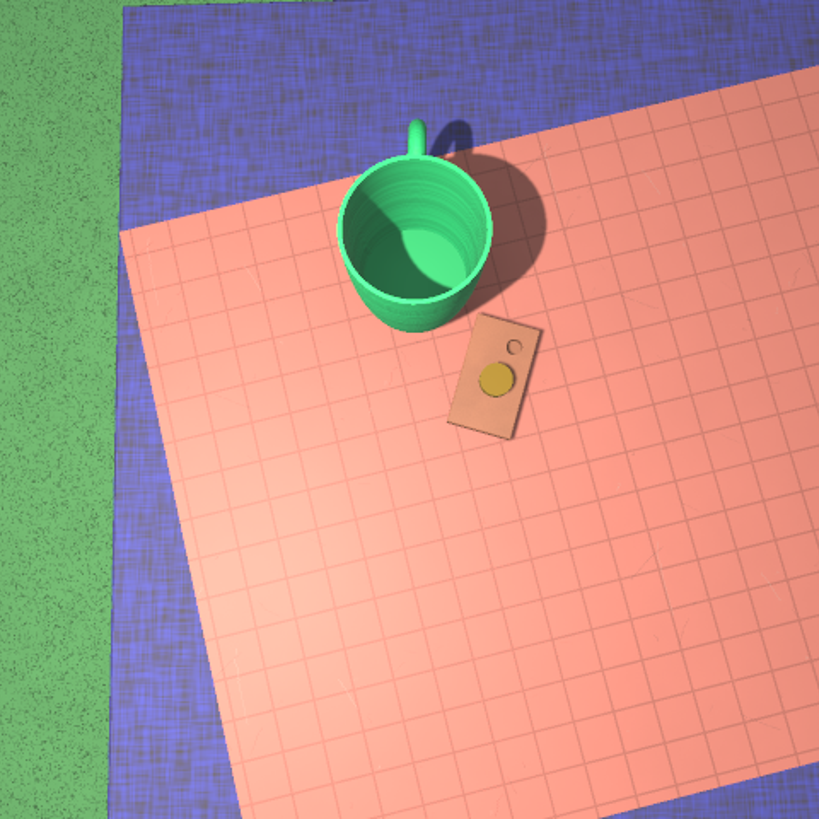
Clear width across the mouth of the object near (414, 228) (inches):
2.9
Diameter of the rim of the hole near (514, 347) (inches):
0.4
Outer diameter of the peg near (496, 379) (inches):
0.8
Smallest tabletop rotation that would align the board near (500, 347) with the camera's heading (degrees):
20
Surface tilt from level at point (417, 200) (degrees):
86
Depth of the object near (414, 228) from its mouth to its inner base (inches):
3.6
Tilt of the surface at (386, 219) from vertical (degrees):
6
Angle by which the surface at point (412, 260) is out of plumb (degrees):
90
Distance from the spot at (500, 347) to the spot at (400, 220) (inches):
3.8
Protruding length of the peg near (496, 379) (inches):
0.3
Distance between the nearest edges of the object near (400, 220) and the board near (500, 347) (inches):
0.4
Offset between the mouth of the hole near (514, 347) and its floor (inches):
0.2
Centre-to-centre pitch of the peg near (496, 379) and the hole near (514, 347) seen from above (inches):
0.9
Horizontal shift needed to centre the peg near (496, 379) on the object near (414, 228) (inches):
3.2
